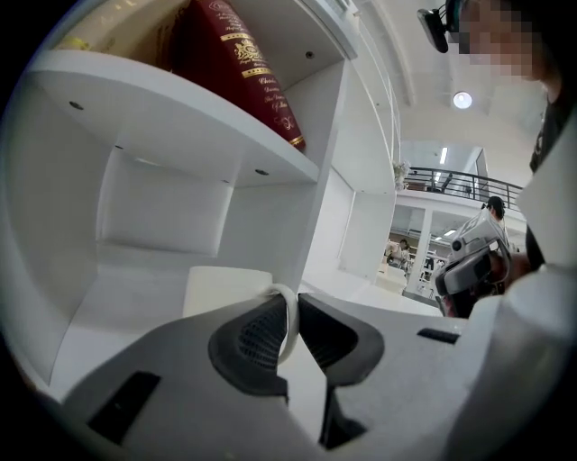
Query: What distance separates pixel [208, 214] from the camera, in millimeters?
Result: I'd say 281 millimeters.
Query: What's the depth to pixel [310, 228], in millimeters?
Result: It's 133 millimeters away.
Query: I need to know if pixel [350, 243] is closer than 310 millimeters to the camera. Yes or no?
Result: no
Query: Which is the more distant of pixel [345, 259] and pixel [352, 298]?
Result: Pixel [345, 259] is more distant.
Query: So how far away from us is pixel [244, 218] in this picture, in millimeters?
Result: 219 millimeters, roughly.
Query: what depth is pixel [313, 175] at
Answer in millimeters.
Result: Estimated at 123 millimeters.
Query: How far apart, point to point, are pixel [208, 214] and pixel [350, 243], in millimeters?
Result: roughly 741 millimeters
